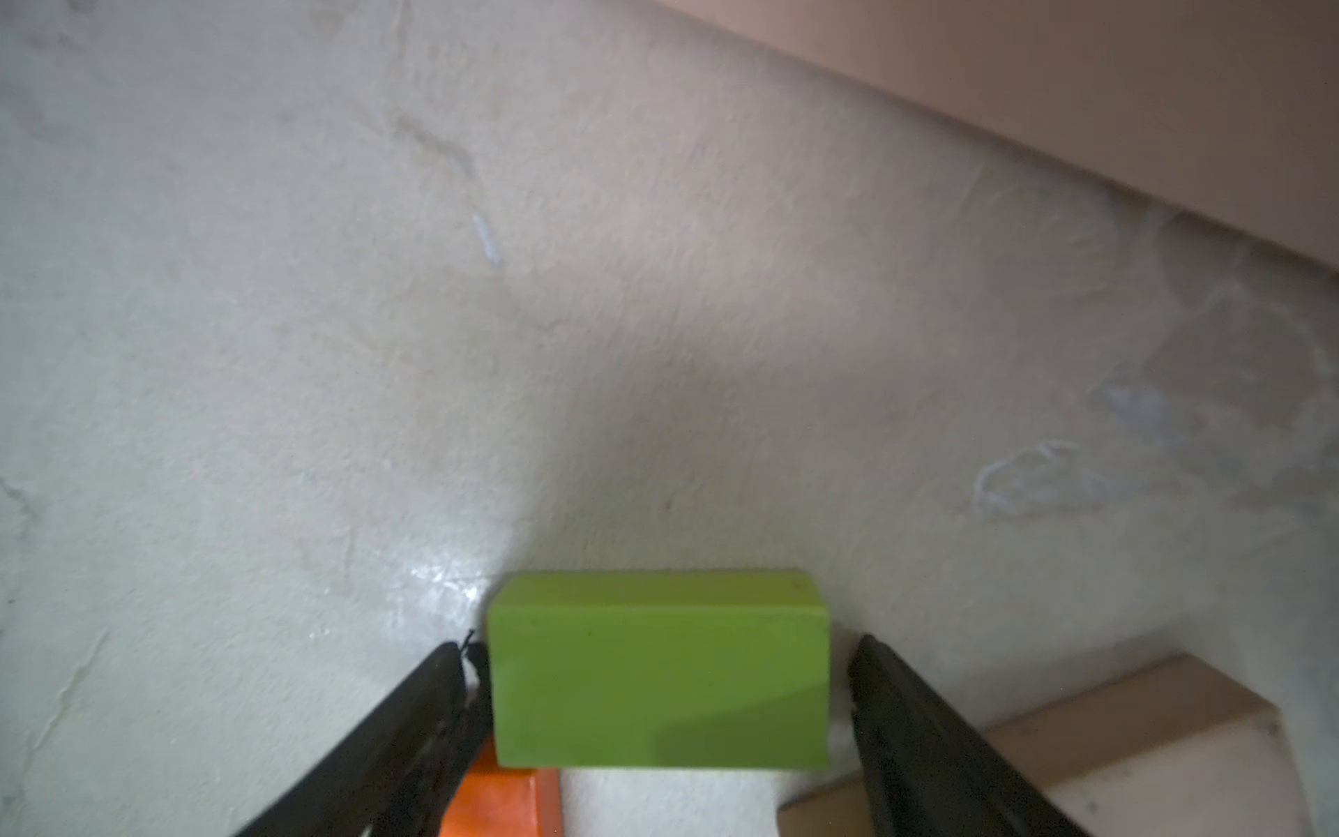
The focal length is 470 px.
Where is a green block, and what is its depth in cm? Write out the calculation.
Location: (648, 669)
Edges: (492, 670), (828, 670)
Apparent size = 828 - 492 = 336 px
True size ~ 6.1 cm
Distance from the camera = focal length * true size / apparent size = 470 * 6.1 / 336 = 8.5 cm
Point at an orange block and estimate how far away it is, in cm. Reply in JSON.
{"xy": [509, 803], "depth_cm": 9.1}
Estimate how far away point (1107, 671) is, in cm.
9.5
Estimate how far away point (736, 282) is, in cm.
9.0
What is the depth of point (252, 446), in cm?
10.0
